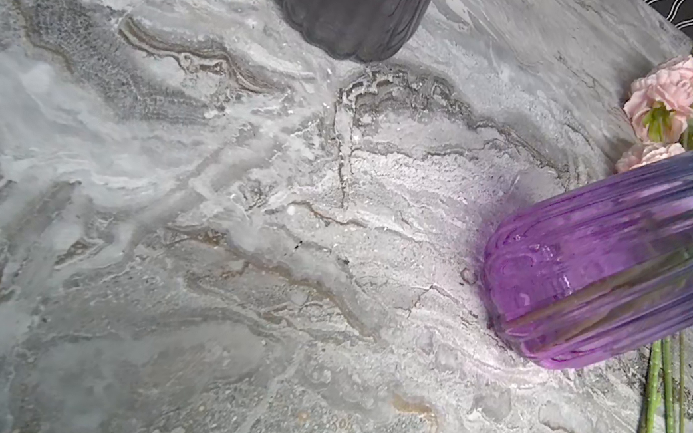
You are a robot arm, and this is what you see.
The photo places the spot at pixel (161, 286) at a depth of 221 millimetres.
The spot at pixel (510, 0) is at a depth of 443 millimetres.
For the spot at pixel (572, 246) versus the spot at pixel (459, 225), closer to the camera is the spot at pixel (572, 246).
Between the spot at pixel (276, 76) and the spot at pixel (418, 64), the greater distance from the camera belongs to the spot at pixel (418, 64).
In this image, the depth of the spot at pixel (187, 212) is roughly 239 millimetres.
The real-world distance between the spot at pixel (418, 64) and the spot at pixel (572, 246) is approximately 186 millimetres.
The straight-line distance between the spot at pixel (459, 225) and the spot at pixel (161, 286) is 184 millimetres.
